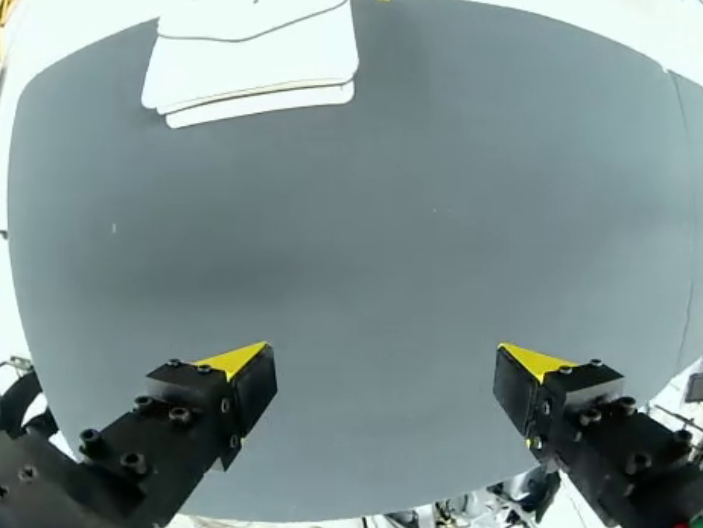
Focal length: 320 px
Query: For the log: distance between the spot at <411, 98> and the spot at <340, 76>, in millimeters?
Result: 102 millimeters or so.
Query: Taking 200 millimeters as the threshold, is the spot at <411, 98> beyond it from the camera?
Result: yes
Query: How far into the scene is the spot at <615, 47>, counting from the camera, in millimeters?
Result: It's roughly 307 millimeters from the lens.
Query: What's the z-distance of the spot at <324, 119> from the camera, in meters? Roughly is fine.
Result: The depth is 0.30 meters.
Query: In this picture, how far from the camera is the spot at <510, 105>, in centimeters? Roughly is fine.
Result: Somewhere near 31 centimeters.
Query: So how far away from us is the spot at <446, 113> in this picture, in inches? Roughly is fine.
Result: 12 inches.
